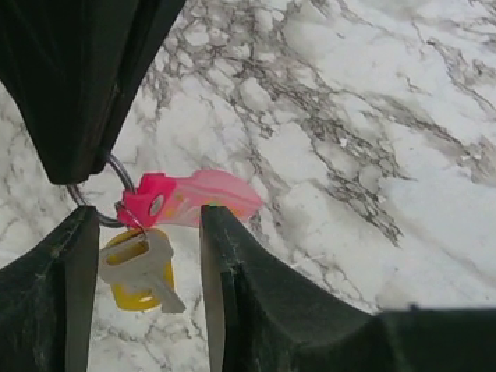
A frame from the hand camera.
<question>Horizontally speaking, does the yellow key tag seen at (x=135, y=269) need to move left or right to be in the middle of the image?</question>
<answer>Right.</answer>
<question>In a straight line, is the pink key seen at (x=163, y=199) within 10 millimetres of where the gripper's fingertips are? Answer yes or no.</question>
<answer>No.</answer>
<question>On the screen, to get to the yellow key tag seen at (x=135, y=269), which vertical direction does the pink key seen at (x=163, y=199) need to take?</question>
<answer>Down.</answer>
